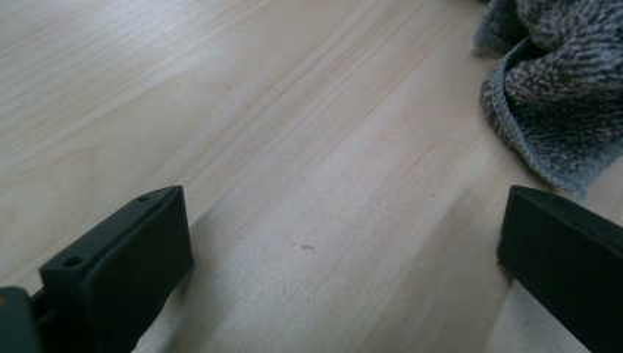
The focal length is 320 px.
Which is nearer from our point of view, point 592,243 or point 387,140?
point 592,243

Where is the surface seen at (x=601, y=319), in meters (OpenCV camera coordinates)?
(0.055, 0.027, 0.061)

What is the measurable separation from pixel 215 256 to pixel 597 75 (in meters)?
0.115

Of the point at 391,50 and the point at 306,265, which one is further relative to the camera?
the point at 391,50

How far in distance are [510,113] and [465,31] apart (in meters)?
0.054

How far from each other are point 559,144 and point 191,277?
12.7 centimetres

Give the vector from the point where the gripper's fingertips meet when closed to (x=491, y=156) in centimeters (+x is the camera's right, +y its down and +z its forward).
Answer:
(5.5, -1.5, 0.1)

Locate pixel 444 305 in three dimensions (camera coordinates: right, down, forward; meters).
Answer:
(0.039, 0.037, 0.092)

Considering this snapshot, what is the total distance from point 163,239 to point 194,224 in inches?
1.22

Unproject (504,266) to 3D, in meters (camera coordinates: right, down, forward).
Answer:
(0.058, 0.027, 0.095)

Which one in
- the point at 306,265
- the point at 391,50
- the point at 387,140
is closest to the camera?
the point at 306,265

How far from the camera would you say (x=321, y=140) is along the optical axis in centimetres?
11.7

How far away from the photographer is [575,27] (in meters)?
0.085

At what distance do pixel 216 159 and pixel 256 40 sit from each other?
0.061 meters

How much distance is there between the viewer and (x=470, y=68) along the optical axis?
5.25 inches

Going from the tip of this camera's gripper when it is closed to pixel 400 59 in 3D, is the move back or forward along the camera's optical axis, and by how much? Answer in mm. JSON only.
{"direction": "forward", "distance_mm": 22}

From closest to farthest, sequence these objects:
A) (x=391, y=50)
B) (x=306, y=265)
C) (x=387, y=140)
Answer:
(x=306, y=265), (x=387, y=140), (x=391, y=50)

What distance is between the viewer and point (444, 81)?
0.130m

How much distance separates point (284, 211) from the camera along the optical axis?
10.5 cm

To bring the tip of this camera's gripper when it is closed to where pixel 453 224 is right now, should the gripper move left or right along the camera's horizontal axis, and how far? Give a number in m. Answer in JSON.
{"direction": "right", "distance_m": 0.036}

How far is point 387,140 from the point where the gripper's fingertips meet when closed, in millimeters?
28

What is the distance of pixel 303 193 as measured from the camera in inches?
4.23

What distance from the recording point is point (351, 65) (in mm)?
133

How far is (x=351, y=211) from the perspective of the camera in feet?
0.344

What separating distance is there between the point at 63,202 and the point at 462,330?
0.131 meters

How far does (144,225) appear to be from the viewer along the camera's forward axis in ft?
0.214

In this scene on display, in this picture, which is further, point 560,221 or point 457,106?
point 457,106
